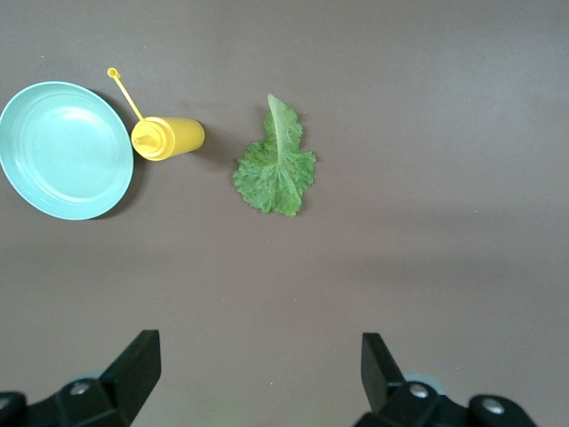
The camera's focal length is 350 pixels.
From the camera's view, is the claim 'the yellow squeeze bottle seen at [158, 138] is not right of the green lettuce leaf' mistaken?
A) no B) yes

A

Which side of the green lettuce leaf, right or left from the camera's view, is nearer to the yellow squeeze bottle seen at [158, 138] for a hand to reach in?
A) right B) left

B

